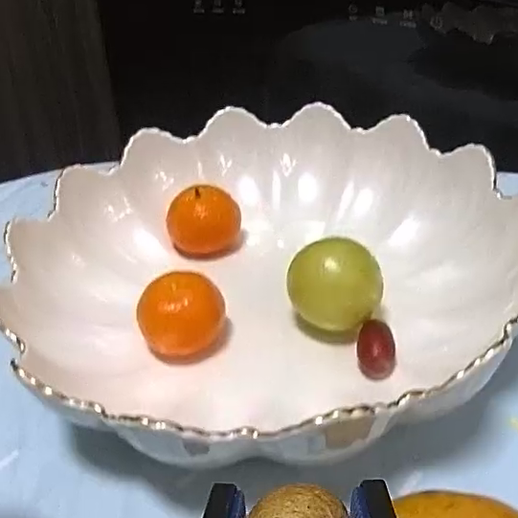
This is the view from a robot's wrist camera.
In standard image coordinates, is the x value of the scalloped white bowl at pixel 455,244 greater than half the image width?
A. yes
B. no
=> A
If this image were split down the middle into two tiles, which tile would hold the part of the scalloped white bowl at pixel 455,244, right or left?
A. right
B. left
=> A
